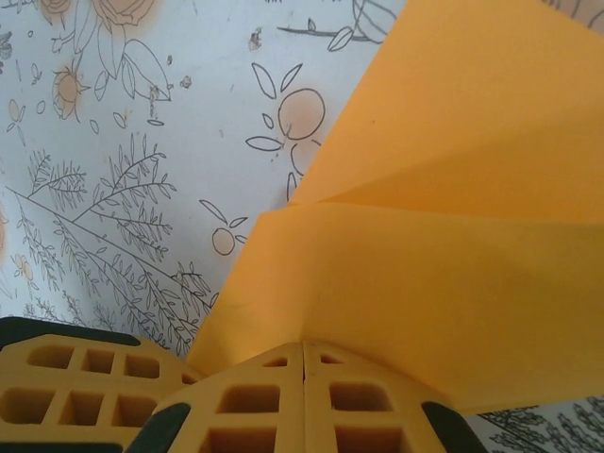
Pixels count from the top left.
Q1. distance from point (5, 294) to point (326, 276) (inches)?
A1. roughly 8.5 inches

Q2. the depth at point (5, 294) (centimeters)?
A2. I'd say 20.9 centimeters.

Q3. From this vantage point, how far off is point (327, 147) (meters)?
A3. About 0.081 meters.

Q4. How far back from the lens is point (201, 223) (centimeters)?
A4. Looks like 10.9 centimeters.

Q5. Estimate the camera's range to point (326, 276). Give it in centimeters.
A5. 8.4 centimeters from the camera.

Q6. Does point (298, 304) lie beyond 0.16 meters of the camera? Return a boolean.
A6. false

